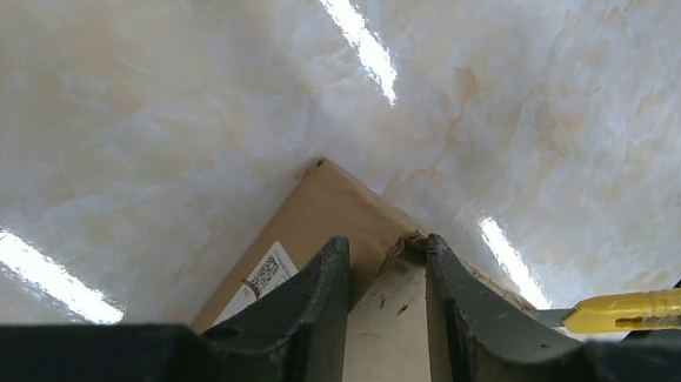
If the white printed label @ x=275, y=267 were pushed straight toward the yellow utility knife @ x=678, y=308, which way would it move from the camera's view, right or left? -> Right.
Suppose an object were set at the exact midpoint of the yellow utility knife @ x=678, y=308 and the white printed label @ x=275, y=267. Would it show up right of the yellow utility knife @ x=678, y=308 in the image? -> No.
